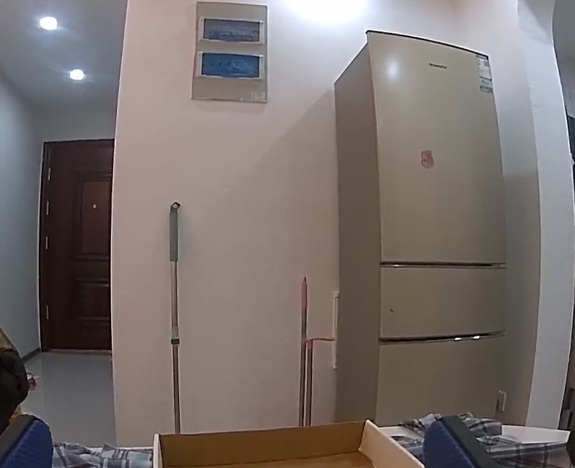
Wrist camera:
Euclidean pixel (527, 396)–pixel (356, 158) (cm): 121
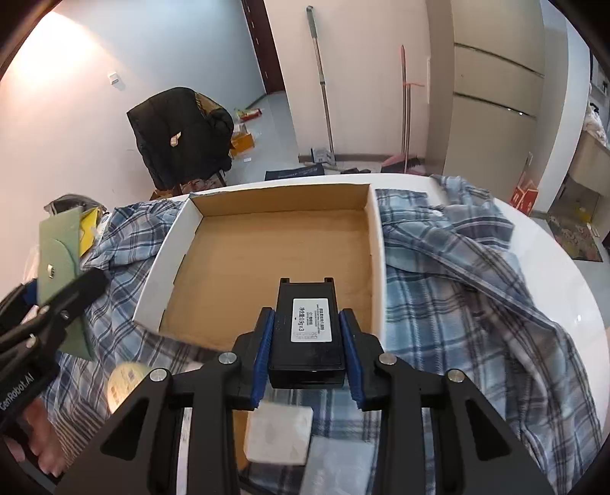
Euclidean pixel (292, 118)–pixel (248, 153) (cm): 73
